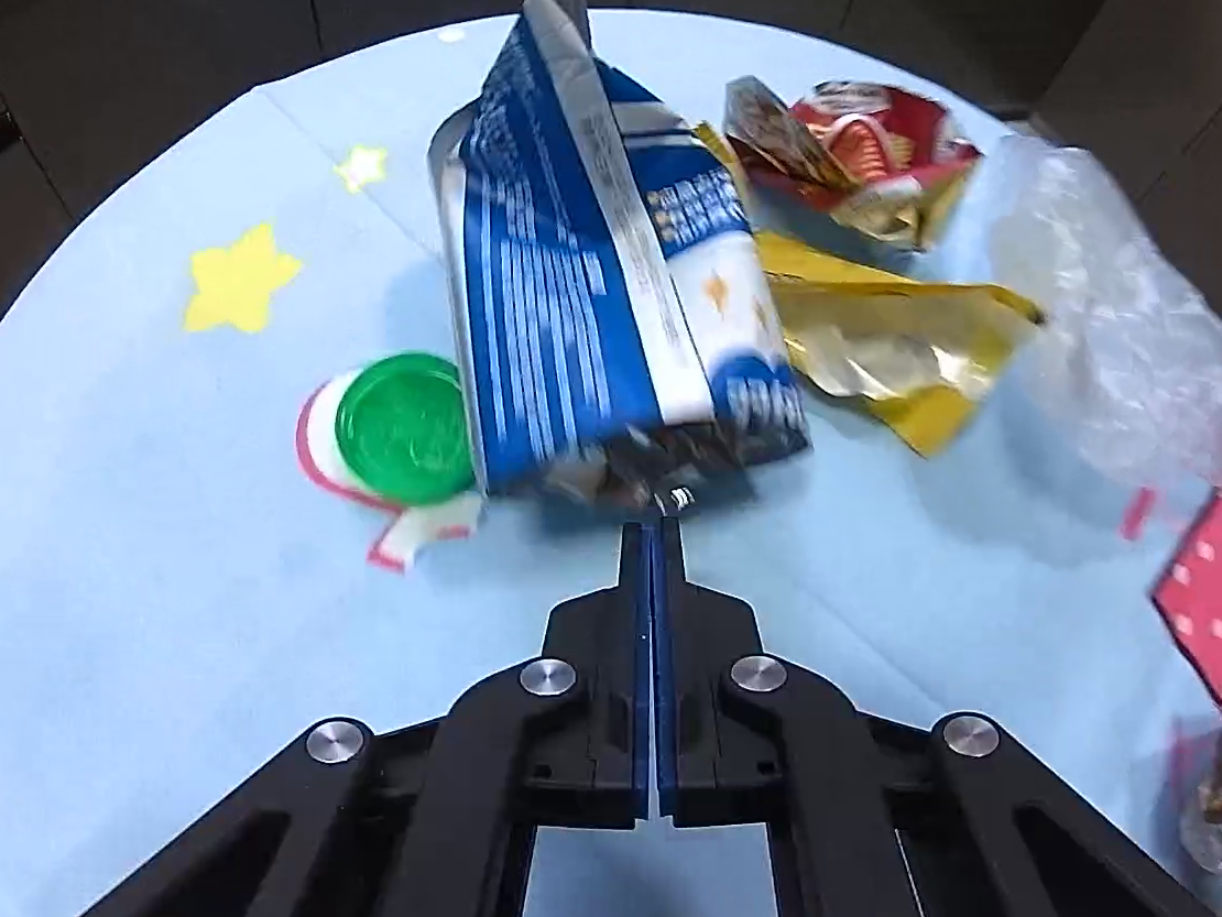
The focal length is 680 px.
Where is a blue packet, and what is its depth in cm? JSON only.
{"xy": [612, 312], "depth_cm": 13.2}
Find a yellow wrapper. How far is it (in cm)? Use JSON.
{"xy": [918, 351], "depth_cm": 17.4}
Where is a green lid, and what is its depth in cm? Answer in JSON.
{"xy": [399, 421], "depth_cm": 15.8}
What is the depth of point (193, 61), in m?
0.48
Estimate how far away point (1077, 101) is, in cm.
113.3
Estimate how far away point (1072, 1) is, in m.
0.93
